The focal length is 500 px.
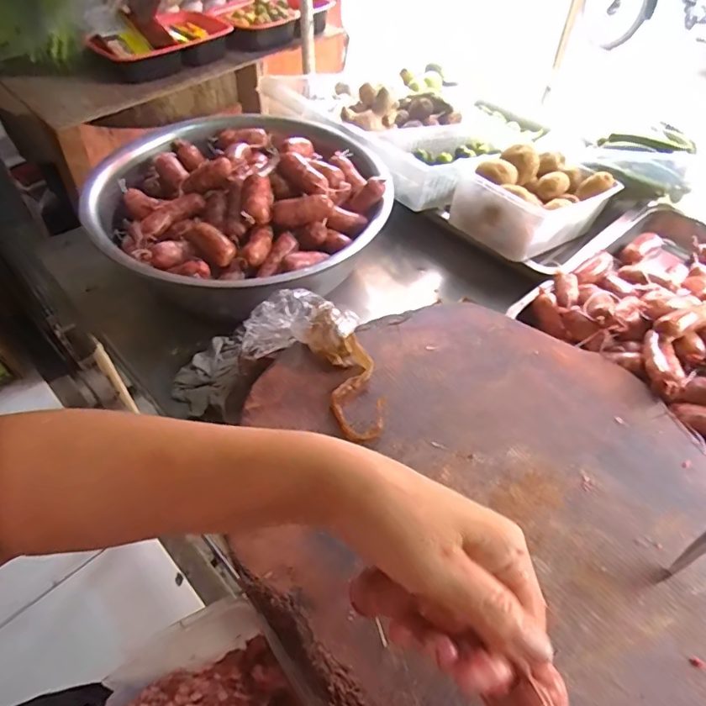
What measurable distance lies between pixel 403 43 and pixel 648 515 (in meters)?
1.780

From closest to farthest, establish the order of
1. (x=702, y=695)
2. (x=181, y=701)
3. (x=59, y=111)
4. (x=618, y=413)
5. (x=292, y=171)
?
(x=702, y=695) < (x=181, y=701) < (x=618, y=413) < (x=292, y=171) < (x=59, y=111)

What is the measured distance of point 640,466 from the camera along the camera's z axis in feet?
1.365

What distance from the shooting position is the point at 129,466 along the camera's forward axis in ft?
0.914

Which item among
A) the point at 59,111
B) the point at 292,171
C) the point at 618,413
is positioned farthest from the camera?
the point at 59,111

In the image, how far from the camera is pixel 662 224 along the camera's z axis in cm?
75.0

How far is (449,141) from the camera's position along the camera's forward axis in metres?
0.823

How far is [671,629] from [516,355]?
244 millimetres

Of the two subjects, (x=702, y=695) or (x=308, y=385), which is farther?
(x=308, y=385)

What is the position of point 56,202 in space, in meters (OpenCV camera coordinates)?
(-0.808, -0.411, 1.357)

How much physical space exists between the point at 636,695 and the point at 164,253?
563mm

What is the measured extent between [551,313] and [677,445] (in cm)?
21.3

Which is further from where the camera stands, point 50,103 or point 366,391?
point 50,103

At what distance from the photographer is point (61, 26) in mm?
740

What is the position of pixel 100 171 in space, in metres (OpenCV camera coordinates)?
(-0.317, -0.229, 0.625)

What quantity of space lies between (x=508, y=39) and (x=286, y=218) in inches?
69.64

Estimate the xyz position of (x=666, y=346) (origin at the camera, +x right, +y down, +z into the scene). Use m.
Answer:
(0.302, -0.006, 0.480)

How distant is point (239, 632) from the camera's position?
412 millimetres

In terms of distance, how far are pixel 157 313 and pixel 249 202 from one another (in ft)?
0.908

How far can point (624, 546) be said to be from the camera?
37.4 cm

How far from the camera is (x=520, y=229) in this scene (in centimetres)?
63.6

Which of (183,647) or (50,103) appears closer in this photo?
(183,647)

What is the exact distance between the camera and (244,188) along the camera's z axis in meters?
0.580
